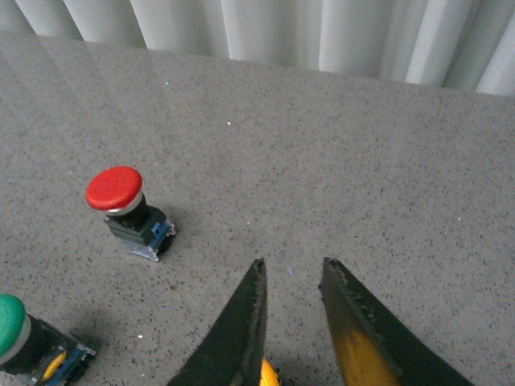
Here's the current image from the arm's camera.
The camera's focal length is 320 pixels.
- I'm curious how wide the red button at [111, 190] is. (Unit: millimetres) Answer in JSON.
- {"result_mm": 39}
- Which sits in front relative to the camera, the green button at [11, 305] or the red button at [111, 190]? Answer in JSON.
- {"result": "green button"}
